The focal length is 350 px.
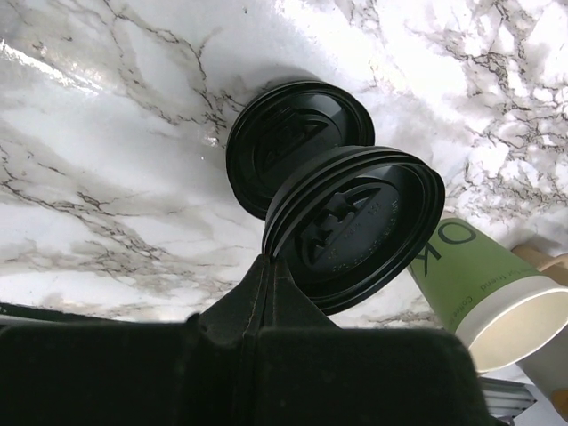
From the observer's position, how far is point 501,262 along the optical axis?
242 mm

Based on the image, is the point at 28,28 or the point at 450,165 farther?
the point at 450,165

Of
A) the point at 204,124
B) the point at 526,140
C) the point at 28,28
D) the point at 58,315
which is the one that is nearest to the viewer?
the point at 28,28

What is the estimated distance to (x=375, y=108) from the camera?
0.233 meters

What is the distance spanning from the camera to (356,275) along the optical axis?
0.602 ft

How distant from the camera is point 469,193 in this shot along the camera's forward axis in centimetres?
30.6

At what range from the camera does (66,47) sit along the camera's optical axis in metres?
0.168

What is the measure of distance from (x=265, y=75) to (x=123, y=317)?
216 mm

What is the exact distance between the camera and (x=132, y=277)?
257 mm

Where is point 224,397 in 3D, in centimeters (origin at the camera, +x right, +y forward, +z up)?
(-1.0, 5.7, -3.1)

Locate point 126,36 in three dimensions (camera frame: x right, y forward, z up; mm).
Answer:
(-78, 173, 87)

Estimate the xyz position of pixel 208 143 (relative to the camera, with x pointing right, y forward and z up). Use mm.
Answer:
(-46, 215, 43)

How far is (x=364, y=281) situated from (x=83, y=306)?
21.1 cm

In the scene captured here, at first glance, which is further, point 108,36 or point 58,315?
point 58,315

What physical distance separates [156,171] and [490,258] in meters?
0.237

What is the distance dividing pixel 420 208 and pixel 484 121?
0.145 metres

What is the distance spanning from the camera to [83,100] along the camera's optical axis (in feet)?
0.601

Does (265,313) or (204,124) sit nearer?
(265,313)

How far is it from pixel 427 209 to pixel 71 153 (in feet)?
0.640

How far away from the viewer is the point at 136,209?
0.746ft

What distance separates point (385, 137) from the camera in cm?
24.8

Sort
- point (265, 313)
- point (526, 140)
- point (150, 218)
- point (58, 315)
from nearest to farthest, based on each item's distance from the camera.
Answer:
1. point (265, 313)
2. point (150, 218)
3. point (58, 315)
4. point (526, 140)

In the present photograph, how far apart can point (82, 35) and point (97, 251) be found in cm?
13.5
